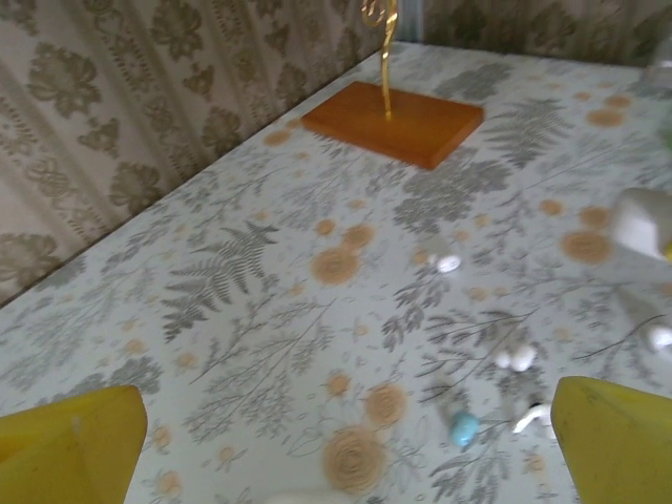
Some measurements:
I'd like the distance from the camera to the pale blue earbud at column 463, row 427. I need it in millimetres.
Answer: The camera is 254 mm from the pale blue earbud at column 463, row 427.
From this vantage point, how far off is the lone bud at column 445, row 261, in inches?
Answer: The depth is 13.8 in.
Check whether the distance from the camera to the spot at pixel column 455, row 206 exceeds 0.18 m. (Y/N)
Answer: Y
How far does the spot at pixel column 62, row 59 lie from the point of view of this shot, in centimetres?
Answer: Approximately 40.8 cm.
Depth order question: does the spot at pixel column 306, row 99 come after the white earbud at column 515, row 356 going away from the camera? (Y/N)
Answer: Y
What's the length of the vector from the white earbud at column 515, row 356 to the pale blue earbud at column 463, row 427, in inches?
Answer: Estimated: 2.6 in.
